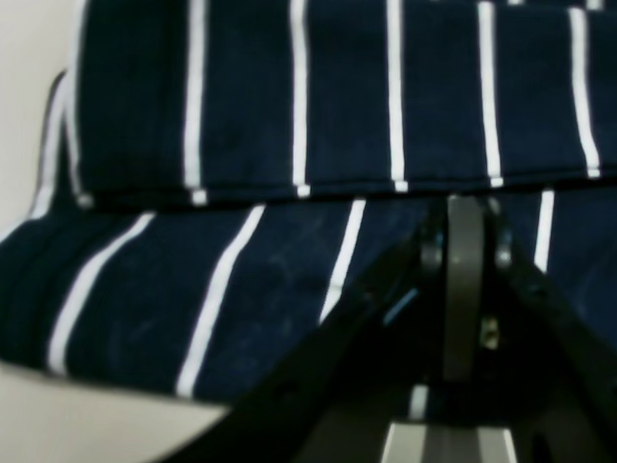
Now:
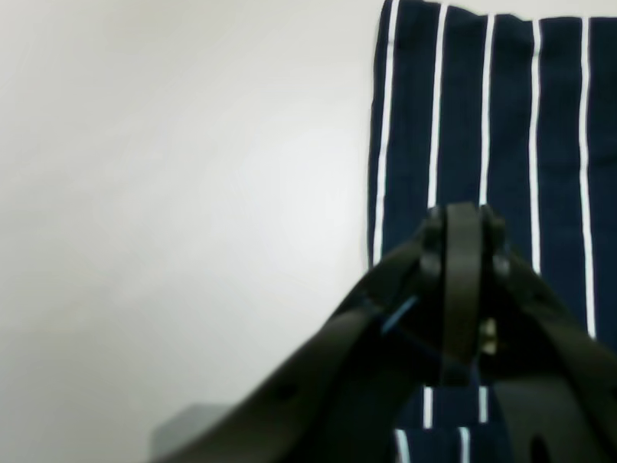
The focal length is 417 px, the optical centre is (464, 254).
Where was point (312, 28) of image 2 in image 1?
out of view
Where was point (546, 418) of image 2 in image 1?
on the gripper
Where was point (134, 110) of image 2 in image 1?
out of view
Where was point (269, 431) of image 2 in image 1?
on the gripper
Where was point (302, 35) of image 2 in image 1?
out of view
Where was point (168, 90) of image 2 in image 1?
out of view
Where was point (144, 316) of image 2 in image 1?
out of view
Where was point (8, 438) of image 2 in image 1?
out of view
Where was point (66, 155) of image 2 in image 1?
out of view
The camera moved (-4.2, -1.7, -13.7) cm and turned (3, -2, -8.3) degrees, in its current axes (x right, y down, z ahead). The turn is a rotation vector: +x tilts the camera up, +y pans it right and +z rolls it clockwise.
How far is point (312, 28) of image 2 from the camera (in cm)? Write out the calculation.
Match in image 1: out of view, so can't triangulate
Estimated depth ≈ 25.5 cm
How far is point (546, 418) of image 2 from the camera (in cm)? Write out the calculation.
Match in image 1: it moves with the camera, so can't triangulate
Estimated depth ≈ 7.5 cm
